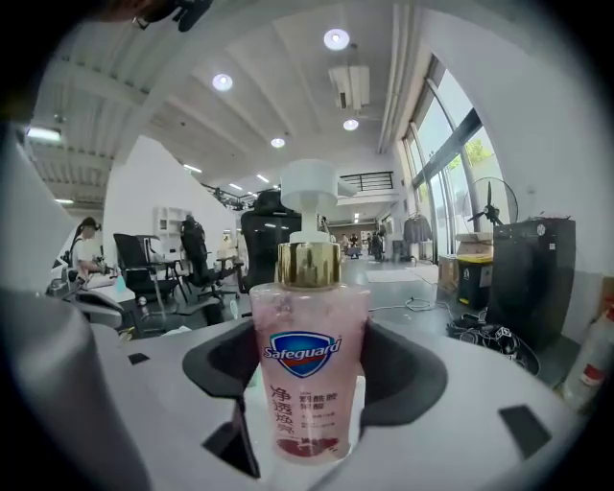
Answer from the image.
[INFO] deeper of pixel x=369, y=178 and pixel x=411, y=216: pixel x=369, y=178
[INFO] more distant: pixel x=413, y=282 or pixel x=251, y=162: pixel x=251, y=162
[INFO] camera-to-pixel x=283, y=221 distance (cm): 111
